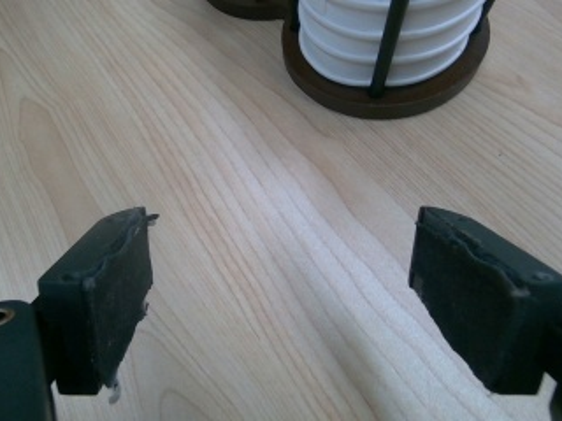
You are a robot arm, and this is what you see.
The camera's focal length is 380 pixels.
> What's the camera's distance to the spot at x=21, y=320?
6.0cm.
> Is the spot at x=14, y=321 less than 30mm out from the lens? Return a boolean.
False
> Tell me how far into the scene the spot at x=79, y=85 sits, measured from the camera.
23.0cm.
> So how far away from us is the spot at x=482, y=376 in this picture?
7.8cm.
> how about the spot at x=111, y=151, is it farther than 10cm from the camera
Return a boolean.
True
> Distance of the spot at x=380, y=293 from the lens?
16.2cm.
